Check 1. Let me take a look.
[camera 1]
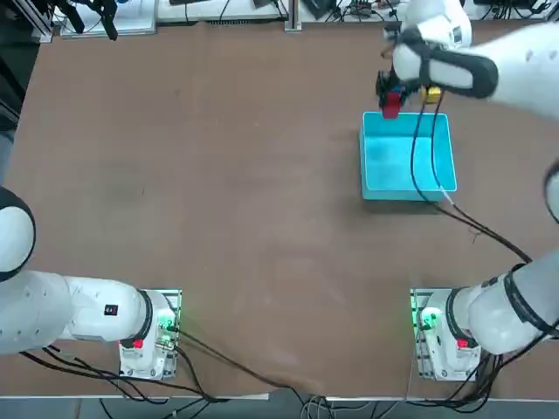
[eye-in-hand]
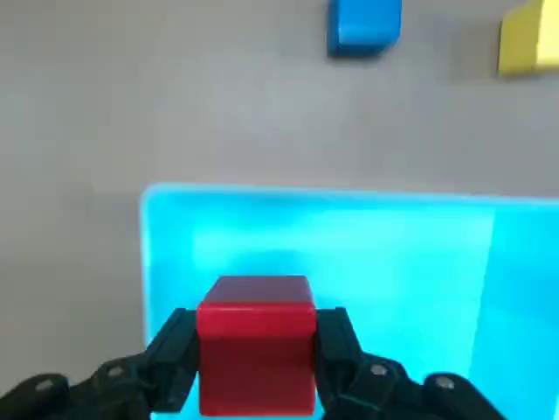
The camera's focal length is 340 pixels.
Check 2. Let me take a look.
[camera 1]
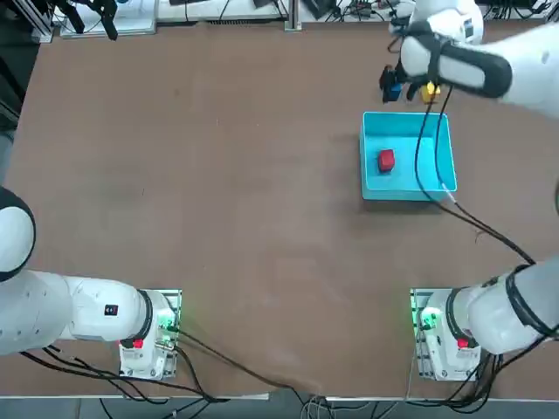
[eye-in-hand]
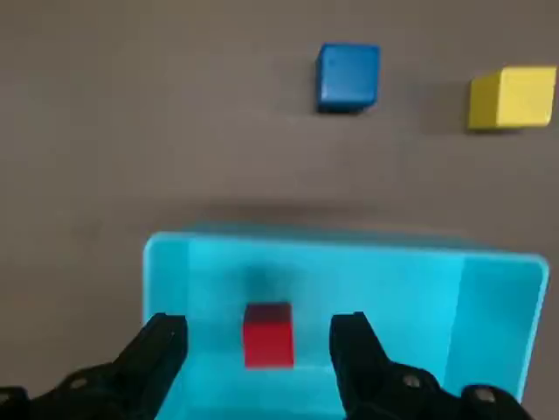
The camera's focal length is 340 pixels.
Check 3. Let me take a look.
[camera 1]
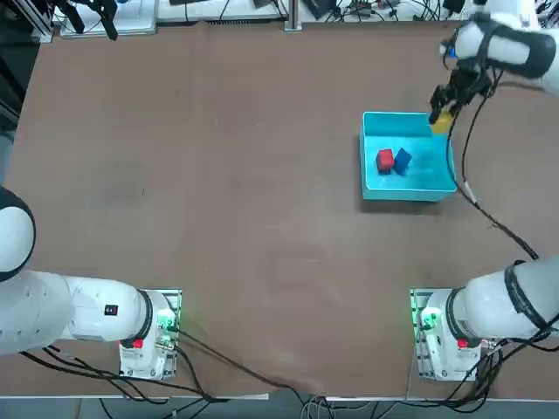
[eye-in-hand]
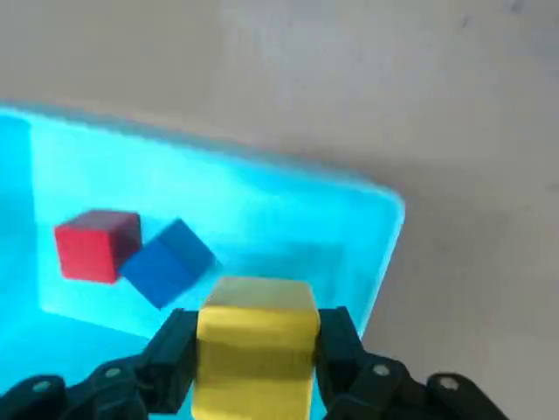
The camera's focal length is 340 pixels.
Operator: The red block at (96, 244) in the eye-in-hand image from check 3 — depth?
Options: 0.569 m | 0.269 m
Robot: 0.269 m
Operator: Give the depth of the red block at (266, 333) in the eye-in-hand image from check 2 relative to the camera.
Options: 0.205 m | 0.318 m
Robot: 0.318 m
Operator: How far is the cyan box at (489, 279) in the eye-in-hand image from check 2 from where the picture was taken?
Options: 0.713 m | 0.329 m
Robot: 0.329 m
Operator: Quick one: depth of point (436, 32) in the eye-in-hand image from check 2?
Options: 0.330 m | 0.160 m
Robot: 0.330 m
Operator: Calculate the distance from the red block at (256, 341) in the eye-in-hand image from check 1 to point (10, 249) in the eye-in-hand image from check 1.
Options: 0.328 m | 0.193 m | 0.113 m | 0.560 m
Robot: 0.328 m
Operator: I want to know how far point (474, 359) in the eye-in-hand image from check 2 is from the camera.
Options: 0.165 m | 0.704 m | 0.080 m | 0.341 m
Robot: 0.341 m
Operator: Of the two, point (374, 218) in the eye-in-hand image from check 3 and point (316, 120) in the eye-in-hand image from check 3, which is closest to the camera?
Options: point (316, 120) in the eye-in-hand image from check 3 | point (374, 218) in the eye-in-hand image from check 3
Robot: point (374, 218) in the eye-in-hand image from check 3
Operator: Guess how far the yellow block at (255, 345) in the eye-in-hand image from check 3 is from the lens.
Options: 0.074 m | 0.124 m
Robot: 0.124 m
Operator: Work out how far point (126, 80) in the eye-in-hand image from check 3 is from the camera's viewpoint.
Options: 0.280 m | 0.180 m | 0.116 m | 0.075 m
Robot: 0.280 m
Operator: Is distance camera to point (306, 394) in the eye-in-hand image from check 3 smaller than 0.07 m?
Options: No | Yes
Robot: No
